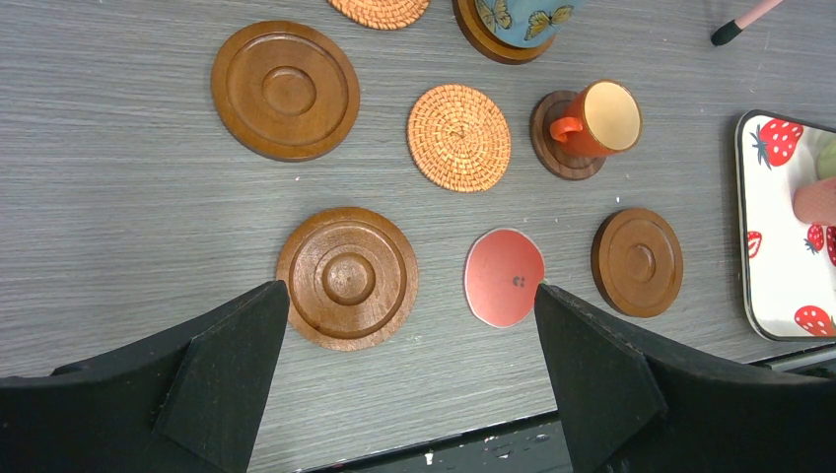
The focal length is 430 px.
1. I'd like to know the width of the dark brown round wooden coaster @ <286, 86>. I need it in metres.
To grasp the dark brown round wooden coaster @ <286, 86>, the gripper must open about 0.108m.
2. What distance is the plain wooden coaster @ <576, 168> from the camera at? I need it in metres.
The plain wooden coaster @ <576, 168> appears at a camera distance of 0.409m.
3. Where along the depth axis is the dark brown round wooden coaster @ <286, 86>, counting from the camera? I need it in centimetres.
In camera coordinates, the dark brown round wooden coaster @ <286, 86> has a depth of 32.7cm.
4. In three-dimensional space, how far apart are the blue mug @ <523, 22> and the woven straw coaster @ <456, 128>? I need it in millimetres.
The direct distance between the blue mug @ <523, 22> and the woven straw coaster @ <456, 128> works out to 106mm.
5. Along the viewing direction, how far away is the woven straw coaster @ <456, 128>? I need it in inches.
From the lens, the woven straw coaster @ <456, 128> is about 14.6in away.
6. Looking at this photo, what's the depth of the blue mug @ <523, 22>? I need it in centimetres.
From the viewpoint of this photo, the blue mug @ <523, 22> is 36.2cm away.
